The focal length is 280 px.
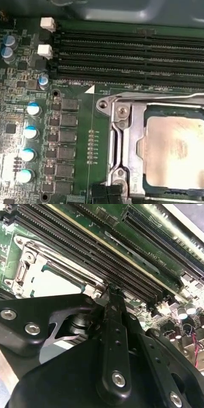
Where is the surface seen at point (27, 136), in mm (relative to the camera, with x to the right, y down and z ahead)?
(-46, 21, 170)

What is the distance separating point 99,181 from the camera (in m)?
0.173

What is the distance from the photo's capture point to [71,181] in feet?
0.563

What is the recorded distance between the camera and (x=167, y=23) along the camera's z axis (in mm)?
204

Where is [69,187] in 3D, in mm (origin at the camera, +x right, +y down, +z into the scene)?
(-20, 51, 166)

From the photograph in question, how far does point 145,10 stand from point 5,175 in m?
0.144

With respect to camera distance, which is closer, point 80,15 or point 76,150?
point 76,150

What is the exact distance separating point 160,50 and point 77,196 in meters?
0.112

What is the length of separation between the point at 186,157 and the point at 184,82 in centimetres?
5.1

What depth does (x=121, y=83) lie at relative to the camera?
190 mm

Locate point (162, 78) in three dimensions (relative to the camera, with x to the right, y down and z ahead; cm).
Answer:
(4.1, -1.6, 19.2)

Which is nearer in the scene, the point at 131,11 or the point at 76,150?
the point at 76,150

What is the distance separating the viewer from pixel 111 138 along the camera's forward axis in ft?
0.580

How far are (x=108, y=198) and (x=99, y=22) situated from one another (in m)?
0.123

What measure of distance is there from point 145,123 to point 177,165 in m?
0.031

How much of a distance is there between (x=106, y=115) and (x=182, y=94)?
53mm

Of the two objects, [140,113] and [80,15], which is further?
[80,15]

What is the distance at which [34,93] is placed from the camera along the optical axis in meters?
0.185

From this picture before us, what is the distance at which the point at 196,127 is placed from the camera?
17.8cm

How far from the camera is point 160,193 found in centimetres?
16.9

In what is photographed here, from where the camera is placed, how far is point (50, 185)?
171 millimetres
